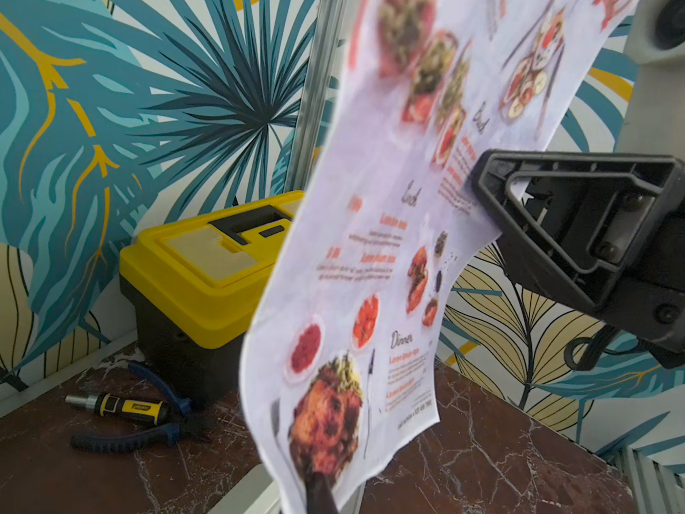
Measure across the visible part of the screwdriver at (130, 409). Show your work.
Actual span ≈ 12.0 cm
Edges: (66, 400), (168, 415)
Span in pixels = √((168 - 66)² + (415 - 400)²) = 103 px
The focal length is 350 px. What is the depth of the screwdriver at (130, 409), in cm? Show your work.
Distance = focal length · actual span / span in pixels = 350 · 12.0 / 103 = 40.8 cm
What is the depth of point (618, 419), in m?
0.599
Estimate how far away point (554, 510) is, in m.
0.481
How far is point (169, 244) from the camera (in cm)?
41.3
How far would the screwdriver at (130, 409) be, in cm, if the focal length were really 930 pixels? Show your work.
Distance = focal length · actual span / span in pixels = 930 · 12.0 / 103 = 108.3 cm
